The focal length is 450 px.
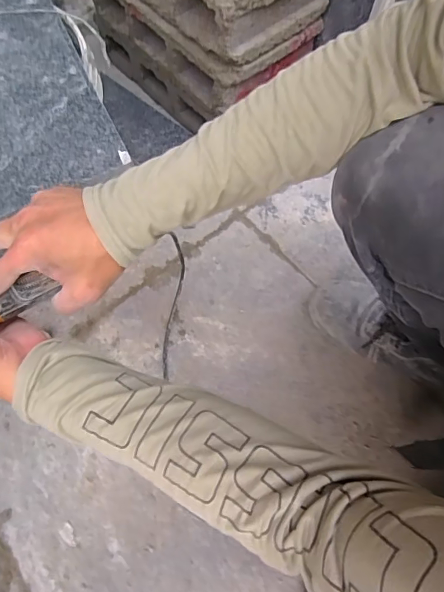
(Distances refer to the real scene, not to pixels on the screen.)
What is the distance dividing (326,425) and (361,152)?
17.74 inches

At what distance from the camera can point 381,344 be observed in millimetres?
650

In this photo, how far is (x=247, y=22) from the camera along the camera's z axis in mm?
631

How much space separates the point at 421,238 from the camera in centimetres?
31.6

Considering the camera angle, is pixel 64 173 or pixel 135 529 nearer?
pixel 64 173

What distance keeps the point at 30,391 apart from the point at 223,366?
389 mm

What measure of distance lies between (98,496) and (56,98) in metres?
0.52

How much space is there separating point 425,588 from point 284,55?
2.369 ft

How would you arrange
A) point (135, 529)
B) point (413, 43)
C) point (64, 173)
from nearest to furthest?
point (413, 43)
point (64, 173)
point (135, 529)

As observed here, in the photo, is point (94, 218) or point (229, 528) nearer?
point (229, 528)

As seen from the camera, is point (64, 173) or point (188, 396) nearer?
point (188, 396)

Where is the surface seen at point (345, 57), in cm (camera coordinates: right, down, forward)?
(8.1, -16.4, 31.8)

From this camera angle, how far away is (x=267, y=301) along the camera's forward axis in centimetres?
74.4

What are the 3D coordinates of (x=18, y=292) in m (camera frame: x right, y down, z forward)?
(-0.177, -0.003, 0.365)

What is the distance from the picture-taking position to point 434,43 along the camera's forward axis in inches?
11.61

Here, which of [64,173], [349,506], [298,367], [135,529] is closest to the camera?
[349,506]

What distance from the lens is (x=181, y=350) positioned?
2.300 feet

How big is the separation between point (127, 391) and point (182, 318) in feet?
1.23

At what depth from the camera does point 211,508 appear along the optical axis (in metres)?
0.31

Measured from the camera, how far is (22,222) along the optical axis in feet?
1.13

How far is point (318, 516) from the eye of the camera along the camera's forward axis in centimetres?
28.1

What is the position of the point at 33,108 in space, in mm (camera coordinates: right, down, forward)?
(-196, -191, 440)

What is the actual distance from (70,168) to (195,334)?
0.37 m
